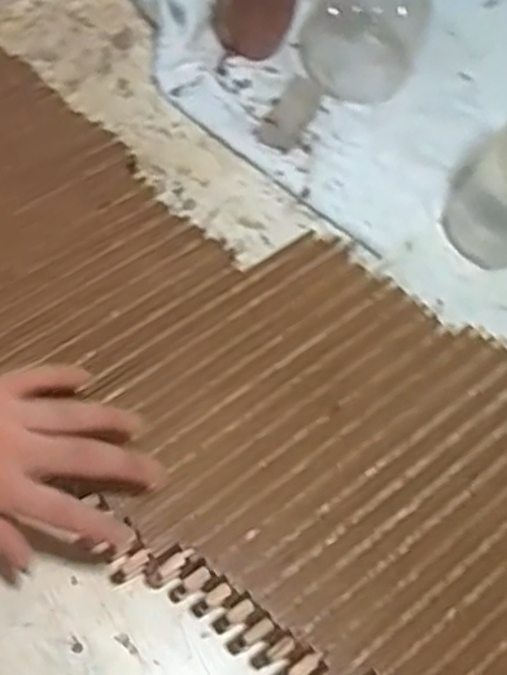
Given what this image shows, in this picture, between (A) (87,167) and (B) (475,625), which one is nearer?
(B) (475,625)

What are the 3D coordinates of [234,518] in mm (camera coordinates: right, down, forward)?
(-12, 110, 430)

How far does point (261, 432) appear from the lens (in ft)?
1.52

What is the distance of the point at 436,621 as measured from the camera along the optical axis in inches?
16.72

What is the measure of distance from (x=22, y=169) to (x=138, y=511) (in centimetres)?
27.3

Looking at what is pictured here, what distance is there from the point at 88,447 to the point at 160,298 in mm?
146

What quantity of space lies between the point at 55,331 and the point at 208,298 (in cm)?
10.6

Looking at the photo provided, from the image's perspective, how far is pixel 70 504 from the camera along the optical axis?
375mm

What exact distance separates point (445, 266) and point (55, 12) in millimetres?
421

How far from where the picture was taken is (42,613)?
420 mm

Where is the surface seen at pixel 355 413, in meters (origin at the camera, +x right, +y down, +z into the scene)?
(0.064, 0.052, 0.485)

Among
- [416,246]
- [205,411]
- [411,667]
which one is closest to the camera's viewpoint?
[411,667]

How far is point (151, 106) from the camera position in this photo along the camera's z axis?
2.161 feet

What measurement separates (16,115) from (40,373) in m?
0.25

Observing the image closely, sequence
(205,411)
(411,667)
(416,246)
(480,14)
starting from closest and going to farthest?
(411,667) → (205,411) → (416,246) → (480,14)

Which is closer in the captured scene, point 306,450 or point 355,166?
point 306,450

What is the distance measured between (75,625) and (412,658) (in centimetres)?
19.9

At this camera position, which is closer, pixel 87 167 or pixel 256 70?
pixel 87 167

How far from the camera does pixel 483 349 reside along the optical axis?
0.53m

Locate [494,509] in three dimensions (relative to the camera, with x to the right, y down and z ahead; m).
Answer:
(0.147, 0.110, 0.469)

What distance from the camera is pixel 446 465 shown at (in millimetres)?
480

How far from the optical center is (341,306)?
526mm

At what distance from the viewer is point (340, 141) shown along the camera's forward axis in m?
0.67
